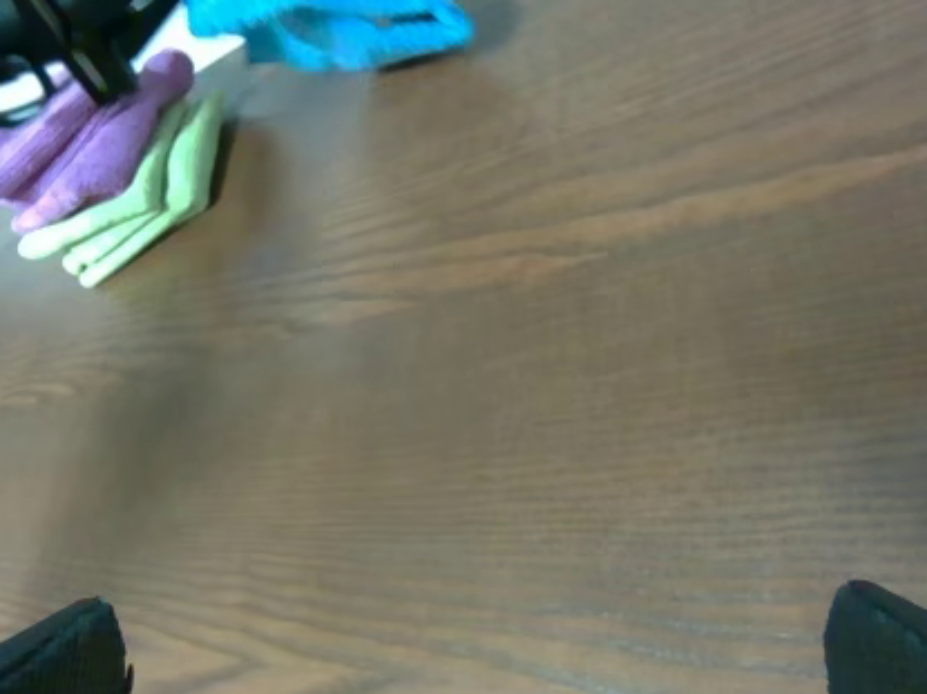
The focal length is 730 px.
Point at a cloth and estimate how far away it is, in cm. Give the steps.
Location: (313, 25)
Endpoints: (190, 26), (472, 26)
Span in the image = 472 - 190 = 282 px
Actual span ≈ 15.7 cm
Depth = focal length · actual span / span in the image = 730 · 15.7 / 282 = 40.6 cm
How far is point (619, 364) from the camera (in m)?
0.287
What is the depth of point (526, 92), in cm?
39.4
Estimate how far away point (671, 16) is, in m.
0.354
